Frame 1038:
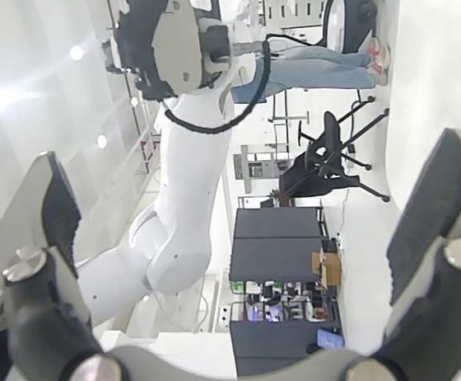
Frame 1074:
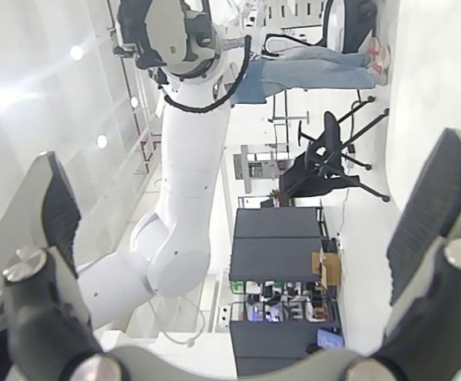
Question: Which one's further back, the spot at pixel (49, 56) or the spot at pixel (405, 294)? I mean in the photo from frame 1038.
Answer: the spot at pixel (49, 56)

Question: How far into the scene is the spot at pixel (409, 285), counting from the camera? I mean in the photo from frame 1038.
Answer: 8 centimetres

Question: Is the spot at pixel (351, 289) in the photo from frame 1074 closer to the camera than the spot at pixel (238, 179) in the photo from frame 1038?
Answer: yes

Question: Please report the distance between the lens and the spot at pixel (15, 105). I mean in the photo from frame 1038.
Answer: 487 centimetres

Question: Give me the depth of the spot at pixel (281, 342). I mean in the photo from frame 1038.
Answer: 459 centimetres

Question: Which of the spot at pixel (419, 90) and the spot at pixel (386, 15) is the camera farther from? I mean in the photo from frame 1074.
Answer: the spot at pixel (386, 15)

